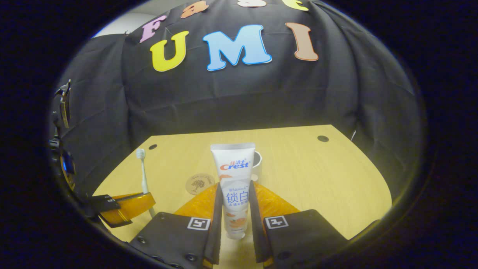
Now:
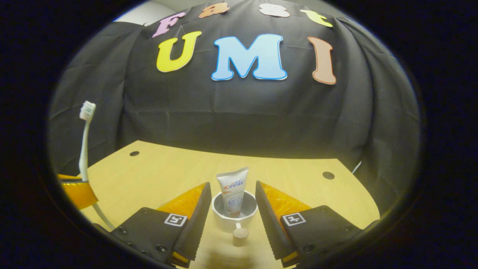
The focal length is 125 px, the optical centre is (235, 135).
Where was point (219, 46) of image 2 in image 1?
[208, 41]
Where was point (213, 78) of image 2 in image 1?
[209, 69]
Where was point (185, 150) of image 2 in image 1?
[197, 134]
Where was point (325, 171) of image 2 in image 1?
[320, 135]
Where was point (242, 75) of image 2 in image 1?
[233, 63]
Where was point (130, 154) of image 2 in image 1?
[149, 148]
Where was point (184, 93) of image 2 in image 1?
[185, 86]
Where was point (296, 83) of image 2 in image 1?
[281, 63]
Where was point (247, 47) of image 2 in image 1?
[233, 39]
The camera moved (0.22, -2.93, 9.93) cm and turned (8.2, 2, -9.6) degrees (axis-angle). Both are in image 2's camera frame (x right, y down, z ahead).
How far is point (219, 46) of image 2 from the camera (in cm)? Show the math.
Same point in image 1: (208, 41)
Lens distortion: too large to triangulate
Depth by eye ~ 49.3 cm
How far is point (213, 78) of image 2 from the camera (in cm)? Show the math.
Same point in image 1: (209, 69)
Lens distortion: too large to triangulate
Depth by eye ~ 54.8 cm
